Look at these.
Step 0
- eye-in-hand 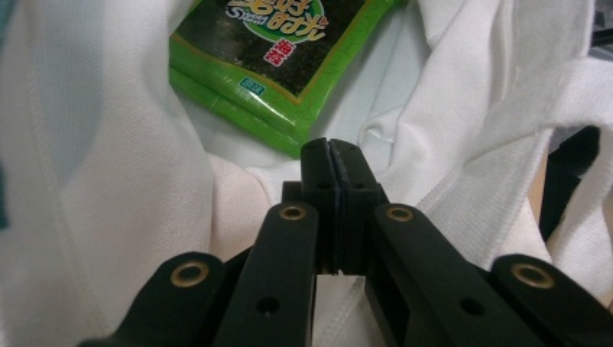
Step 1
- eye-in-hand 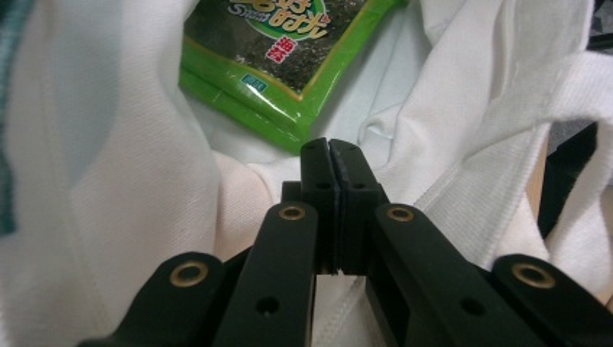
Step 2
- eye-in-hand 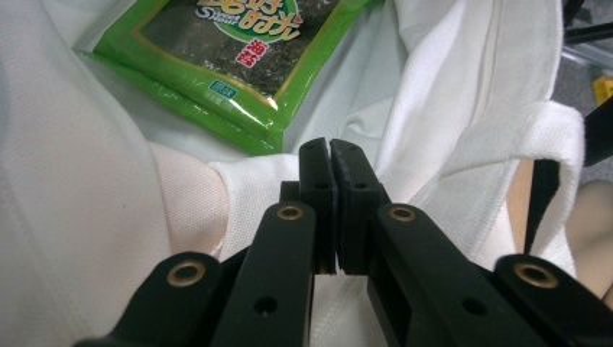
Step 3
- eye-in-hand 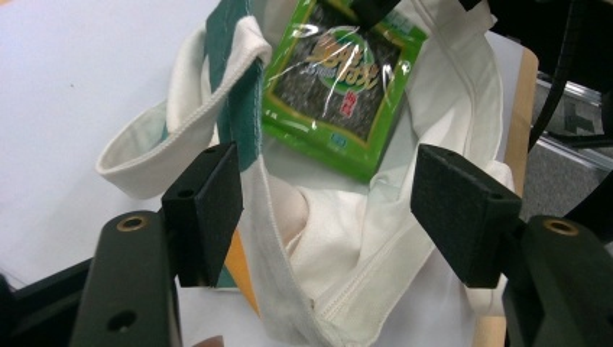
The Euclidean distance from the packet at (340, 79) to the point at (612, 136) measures 286mm.
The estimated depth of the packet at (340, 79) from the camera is 239mm.
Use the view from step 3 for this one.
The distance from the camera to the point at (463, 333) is 212mm.
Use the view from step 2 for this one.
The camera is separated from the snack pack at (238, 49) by 169mm.
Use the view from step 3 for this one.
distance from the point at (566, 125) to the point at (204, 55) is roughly 1489mm
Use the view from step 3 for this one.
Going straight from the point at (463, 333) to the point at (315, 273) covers 117mm.
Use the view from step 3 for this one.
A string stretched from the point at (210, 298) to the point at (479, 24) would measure 301mm.
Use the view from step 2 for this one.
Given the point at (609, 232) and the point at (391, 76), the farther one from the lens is the point at (609, 232).
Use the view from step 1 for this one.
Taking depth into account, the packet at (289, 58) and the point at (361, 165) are 105mm apart.
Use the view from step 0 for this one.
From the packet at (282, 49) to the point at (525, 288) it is 163mm.
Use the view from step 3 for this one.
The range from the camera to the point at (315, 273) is 184mm.
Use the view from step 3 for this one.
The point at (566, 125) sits 1223mm from the camera.
